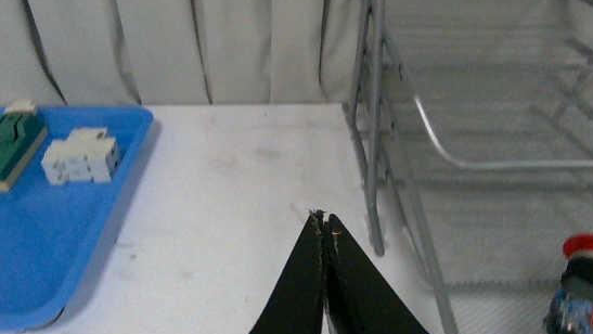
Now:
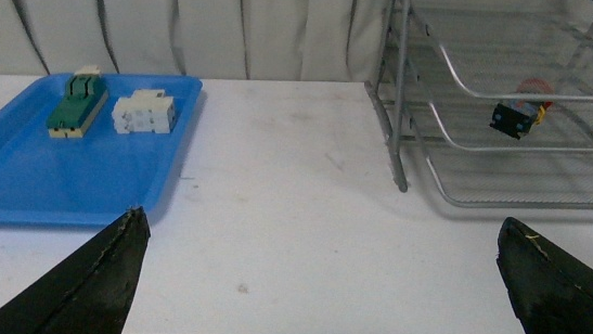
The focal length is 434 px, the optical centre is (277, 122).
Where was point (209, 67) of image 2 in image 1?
[166, 93]
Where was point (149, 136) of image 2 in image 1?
[86, 187]
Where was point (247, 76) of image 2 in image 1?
[210, 100]
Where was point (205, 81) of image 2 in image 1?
[159, 110]
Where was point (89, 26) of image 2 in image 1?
[23, 53]
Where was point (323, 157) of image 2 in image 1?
[287, 209]
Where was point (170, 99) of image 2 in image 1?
[112, 140]
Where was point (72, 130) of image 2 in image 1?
out of view
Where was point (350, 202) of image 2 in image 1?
hidden
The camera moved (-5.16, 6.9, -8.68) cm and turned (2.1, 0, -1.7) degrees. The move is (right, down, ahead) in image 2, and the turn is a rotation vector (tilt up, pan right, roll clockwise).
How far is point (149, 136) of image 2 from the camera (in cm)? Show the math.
In image 1: (86, 187)
Lens distortion: small
Corrected for the turn = (86, 187) rotated by (-2.1, 0, 1.7) degrees = (83, 198)
Shift in x = 83 - 149 = -66 px
Pixels from centre = 83 - 277 = -194 px
Depth = (focal length * move right - pixels from centre * move ahead) / shift = (434 * (-5.16) - (-194) * (-8.68)) / (-66) = (-2239.44 - 1683.92) / (-66) = -3923.36 / (-66) = 59.4 cm
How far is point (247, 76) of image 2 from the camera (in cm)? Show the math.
In image 1: (210, 100)
Lens distortion: small
Corrected for the turn = (210, 100) rotated by (-2.1, 0, 1.7) degrees = (211, 114)
Shift in y = 114 - 76 = 38 px
Pixels from centre = 114 - 122 = -8 px
Depth = (focal length * move down - pixels from centre * move ahead) / shift = (434 * 6.9 - (-8) * (-8.68)) / 38 = (2994.6 - 69.44) / 38 = 2925.16 / 38 = 77.0 cm
